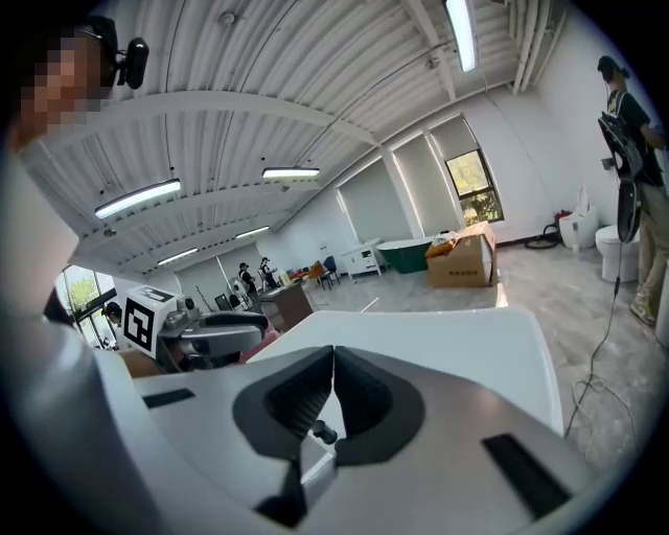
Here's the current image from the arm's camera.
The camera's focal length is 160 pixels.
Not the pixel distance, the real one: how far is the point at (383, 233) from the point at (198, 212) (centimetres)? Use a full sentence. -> The actual distance between the point at (383, 233) and the point at (198, 212) is close to 432 centimetres.
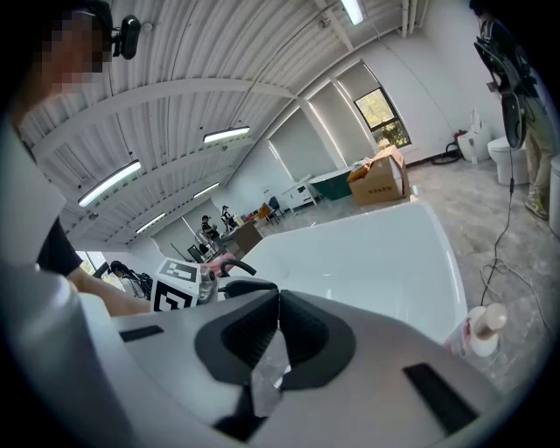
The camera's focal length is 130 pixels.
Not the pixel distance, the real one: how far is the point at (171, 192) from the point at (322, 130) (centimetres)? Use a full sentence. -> The actual distance between the point at (171, 192) and the point at (322, 130) is close to 489 centimetres.
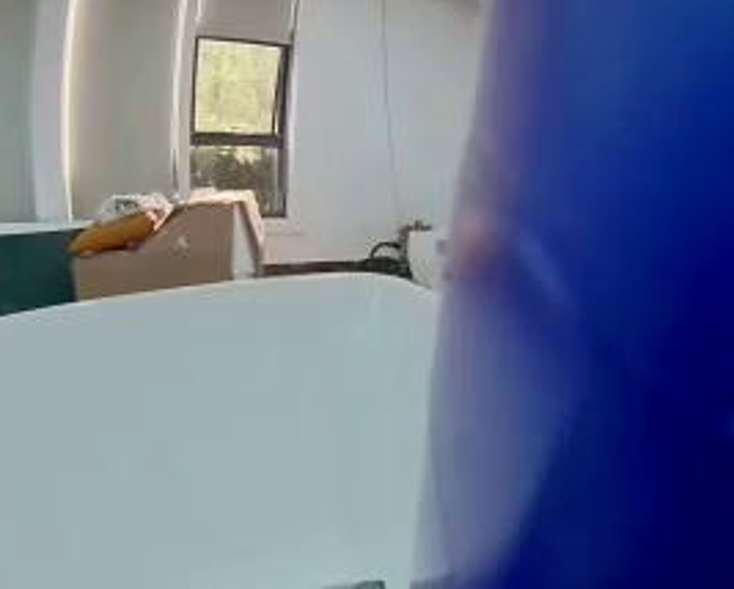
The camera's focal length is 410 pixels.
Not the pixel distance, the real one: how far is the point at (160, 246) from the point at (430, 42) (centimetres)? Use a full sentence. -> The actual distance between the point at (160, 246) and the point at (430, 42) is close to 308 centimetres.
